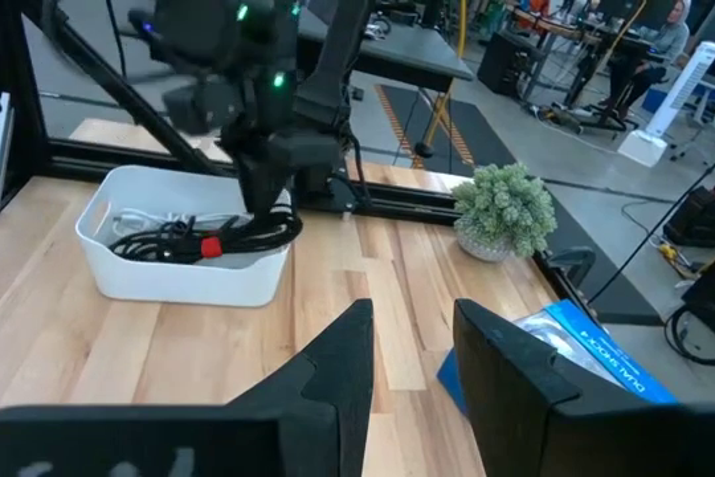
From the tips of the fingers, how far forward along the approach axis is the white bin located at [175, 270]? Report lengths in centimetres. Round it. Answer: 29 centimeters
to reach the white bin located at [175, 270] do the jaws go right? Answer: nope
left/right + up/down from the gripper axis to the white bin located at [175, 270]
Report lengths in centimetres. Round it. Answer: left 21 centimeters and down 12 centimeters
